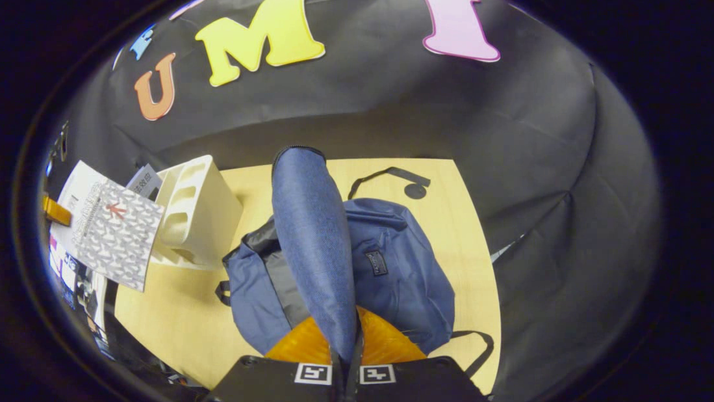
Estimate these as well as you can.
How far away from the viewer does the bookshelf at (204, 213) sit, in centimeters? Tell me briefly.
Around 36.6 centimeters.
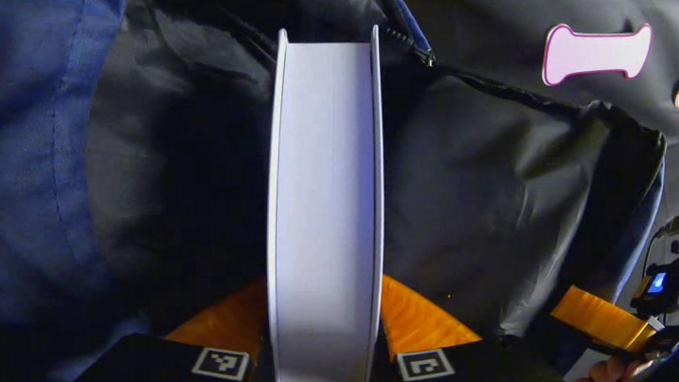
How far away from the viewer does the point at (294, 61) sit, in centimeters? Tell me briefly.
Around 10.6 centimeters.
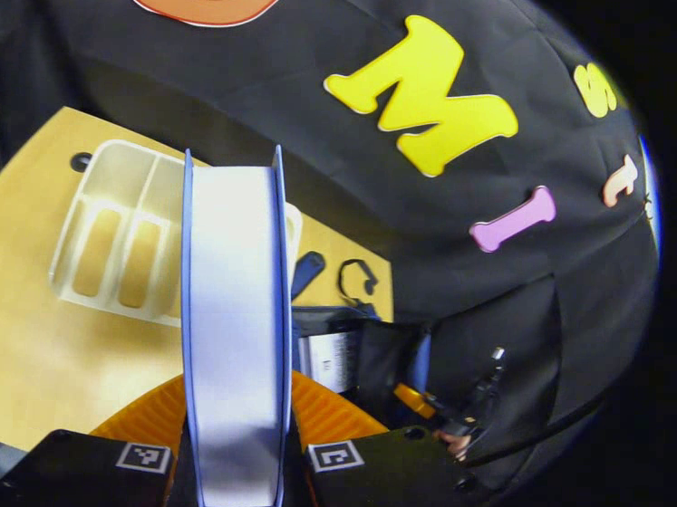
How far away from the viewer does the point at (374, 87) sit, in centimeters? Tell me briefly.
Around 41.5 centimeters.
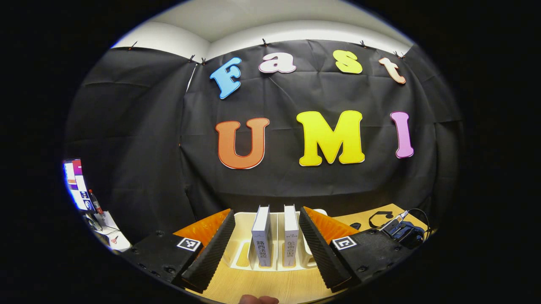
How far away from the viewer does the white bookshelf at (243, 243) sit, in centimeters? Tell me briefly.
Around 40.5 centimeters.
